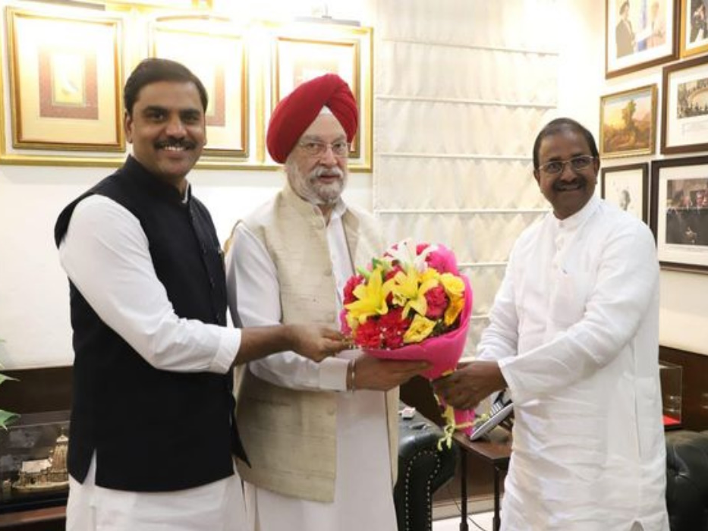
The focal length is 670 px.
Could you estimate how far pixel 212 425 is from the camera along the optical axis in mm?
1518

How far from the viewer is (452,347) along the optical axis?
4.89 feet

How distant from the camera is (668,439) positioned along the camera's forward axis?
226cm

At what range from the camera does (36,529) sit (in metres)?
2.55

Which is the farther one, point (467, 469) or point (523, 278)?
point (467, 469)

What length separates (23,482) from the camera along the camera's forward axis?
104 inches

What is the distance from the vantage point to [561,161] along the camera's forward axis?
1.85 meters

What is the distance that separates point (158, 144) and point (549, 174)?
1057 millimetres

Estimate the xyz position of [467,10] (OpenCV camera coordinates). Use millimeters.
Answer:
(590, -1327, 3484)

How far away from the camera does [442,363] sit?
1541 mm

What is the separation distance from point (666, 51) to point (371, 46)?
1.43m

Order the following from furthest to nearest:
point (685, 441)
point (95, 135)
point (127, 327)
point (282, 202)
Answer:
point (95, 135) → point (685, 441) → point (282, 202) → point (127, 327)

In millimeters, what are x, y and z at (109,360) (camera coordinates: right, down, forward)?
(-521, 203, 1436)

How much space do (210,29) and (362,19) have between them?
759 millimetres

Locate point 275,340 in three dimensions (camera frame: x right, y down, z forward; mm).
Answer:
(-180, 172, 1528)

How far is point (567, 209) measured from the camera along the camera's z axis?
1.89 metres

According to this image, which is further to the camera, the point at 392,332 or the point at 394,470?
the point at 394,470

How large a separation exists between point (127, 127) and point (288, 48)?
1.79m

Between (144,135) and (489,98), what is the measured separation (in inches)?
95.9

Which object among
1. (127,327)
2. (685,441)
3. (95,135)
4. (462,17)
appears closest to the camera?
(127,327)

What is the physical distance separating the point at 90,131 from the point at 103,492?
1.95m

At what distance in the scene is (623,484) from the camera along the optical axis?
171 cm

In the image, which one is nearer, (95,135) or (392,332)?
(392,332)
